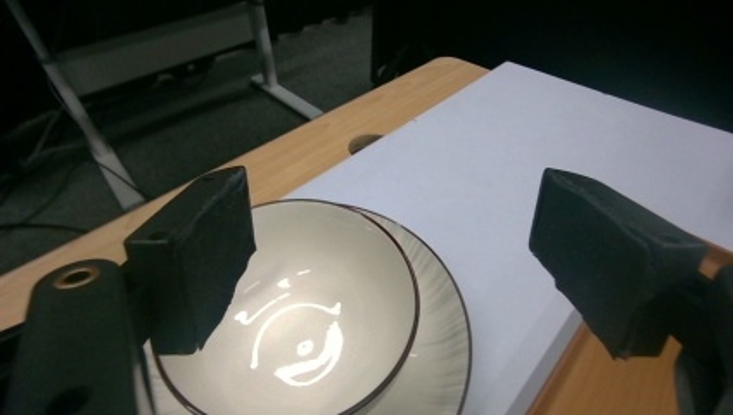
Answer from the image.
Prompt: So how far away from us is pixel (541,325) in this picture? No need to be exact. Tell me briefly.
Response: 9in from the camera.

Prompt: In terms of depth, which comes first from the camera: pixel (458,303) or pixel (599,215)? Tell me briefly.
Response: Pixel (599,215) is nearer the lens.

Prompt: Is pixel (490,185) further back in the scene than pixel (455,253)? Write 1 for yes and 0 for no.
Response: 1

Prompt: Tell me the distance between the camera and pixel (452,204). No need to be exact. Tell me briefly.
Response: Approximately 12in.

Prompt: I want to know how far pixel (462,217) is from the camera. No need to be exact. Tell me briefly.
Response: 12in.

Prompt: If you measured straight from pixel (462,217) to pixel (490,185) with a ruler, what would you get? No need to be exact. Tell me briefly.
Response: roughly 2in

